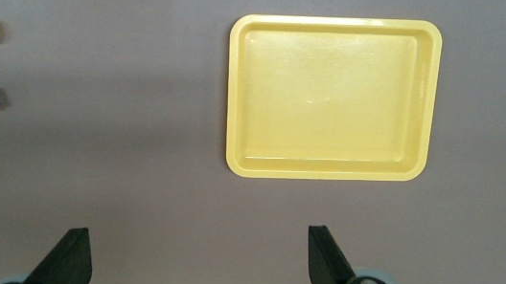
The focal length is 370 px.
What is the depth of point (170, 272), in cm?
67.5
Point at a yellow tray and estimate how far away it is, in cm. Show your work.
Pixel: (334, 98)
Edges: (228, 95), (434, 101)
Size in the image = √((434 - 228)² + (101 - 95)²) = 206 px
Actual size ≈ 33.6 cm
Depth = focal length × actual size / size in the image = 370 × 33.6 / 206 = 60.3 cm
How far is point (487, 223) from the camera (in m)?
0.661
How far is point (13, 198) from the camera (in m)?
0.647
